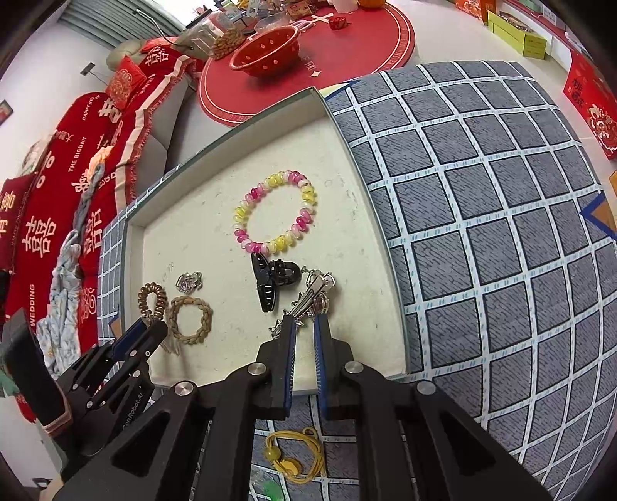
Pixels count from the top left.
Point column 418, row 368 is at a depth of 12 cm.
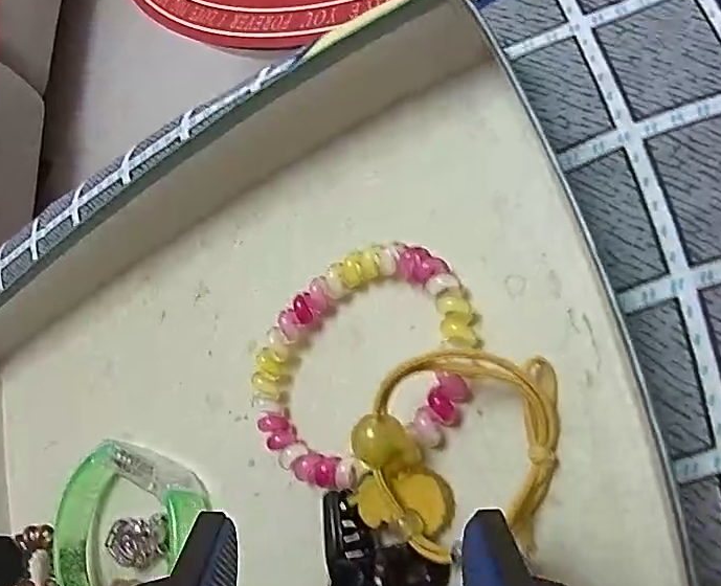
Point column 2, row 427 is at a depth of 29 cm.
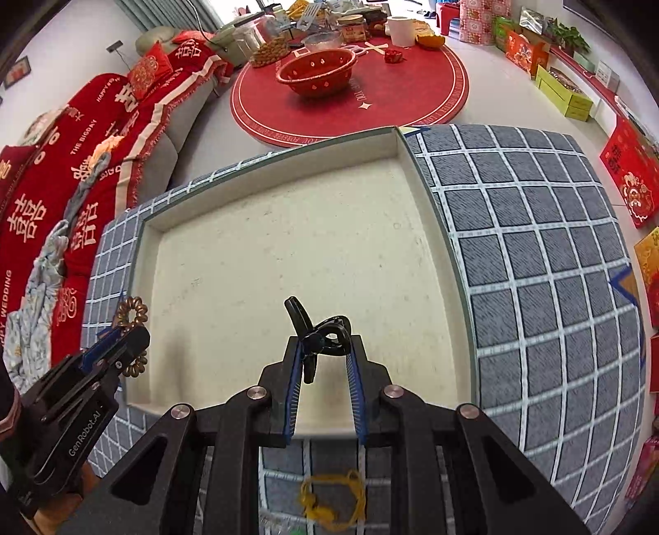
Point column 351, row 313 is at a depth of 17 cm.
